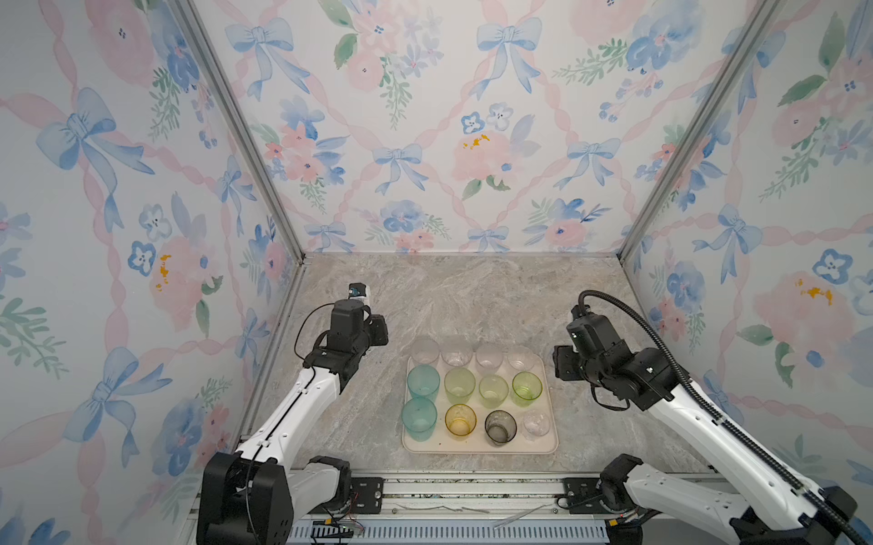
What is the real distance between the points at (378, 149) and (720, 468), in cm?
100.2
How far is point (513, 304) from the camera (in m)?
1.113
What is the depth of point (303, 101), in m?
0.875
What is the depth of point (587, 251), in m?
1.293
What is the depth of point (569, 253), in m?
1.290
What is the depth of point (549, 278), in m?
1.185
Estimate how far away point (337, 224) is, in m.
1.186
